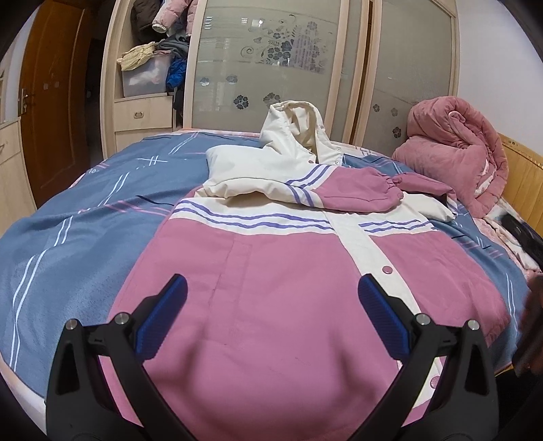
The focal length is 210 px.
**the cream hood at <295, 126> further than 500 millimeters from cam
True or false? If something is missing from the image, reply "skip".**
True.

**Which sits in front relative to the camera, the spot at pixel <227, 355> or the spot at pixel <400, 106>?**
The spot at pixel <227, 355>.

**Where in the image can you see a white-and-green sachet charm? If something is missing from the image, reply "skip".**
skip

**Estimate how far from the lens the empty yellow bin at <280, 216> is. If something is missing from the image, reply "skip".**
skip

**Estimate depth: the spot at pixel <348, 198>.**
371 millimeters.

